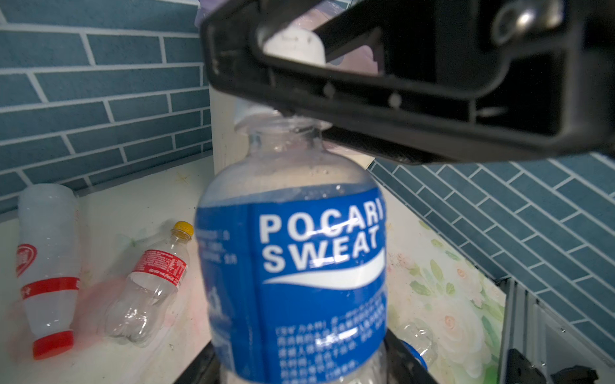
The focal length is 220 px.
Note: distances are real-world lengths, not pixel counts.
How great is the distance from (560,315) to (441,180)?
438 millimetres

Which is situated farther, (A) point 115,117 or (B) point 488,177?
(B) point 488,177

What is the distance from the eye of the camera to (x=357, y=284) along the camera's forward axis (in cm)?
6.3

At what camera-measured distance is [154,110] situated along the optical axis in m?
0.387

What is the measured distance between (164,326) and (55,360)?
10.8 centimetres

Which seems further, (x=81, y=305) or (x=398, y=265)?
(x=398, y=265)

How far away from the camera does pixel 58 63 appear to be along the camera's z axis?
273mm

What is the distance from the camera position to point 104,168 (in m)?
0.386

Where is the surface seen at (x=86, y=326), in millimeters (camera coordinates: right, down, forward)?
(-276, 157, 259)

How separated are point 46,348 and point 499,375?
69.7 cm

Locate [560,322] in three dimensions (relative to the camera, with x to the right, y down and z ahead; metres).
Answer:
(0.653, 0.315, 0.561)

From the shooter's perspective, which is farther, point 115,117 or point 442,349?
point 442,349

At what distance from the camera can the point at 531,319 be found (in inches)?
20.98

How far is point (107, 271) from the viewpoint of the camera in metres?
0.301

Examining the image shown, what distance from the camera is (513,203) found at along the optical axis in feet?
1.775

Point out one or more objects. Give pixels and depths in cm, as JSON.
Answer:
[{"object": "blue-labelled bottle", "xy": [294, 268], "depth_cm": 5.6}]

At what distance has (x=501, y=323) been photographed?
496 mm

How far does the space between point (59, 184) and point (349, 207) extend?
50.5 cm
